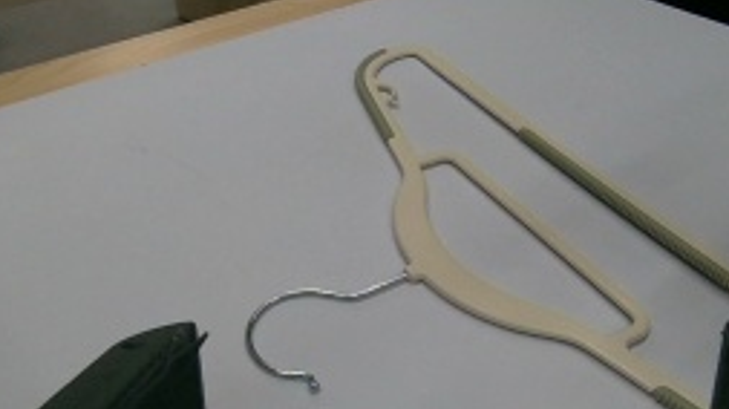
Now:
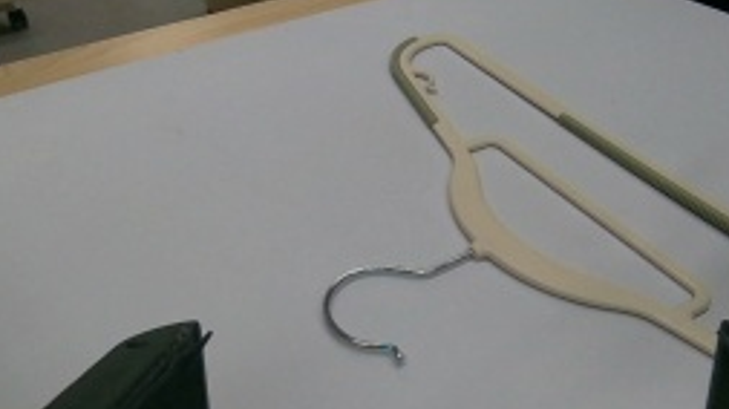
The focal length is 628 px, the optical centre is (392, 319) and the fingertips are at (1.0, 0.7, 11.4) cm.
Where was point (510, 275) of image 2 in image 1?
[443, 299]
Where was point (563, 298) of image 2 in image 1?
[494, 324]
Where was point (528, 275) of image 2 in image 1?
[461, 299]
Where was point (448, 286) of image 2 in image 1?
[377, 310]
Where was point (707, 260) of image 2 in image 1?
[650, 285]
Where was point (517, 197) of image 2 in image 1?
[468, 215]
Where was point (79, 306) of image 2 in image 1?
[40, 331]
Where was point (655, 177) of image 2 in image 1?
[609, 194]
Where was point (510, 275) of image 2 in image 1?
[443, 299]
